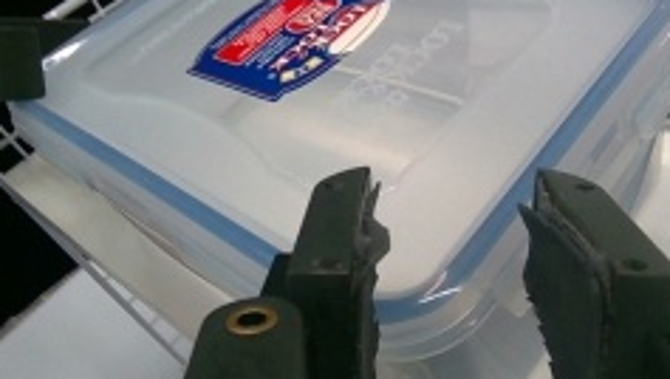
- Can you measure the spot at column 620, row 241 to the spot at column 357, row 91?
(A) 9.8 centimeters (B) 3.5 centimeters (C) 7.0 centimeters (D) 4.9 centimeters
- (A) 9.8 centimeters
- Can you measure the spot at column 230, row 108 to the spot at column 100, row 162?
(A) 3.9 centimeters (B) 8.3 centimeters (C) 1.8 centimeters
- (A) 3.9 centimeters
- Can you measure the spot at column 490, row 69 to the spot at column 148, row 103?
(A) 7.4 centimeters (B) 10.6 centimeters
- (B) 10.6 centimeters
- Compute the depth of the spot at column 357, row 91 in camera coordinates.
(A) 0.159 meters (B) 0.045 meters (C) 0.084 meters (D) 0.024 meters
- (A) 0.159 meters
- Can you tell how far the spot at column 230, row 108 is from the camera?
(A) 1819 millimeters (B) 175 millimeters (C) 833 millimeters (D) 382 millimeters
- (B) 175 millimeters
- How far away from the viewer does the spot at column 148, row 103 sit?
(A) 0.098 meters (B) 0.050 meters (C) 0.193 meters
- (C) 0.193 meters
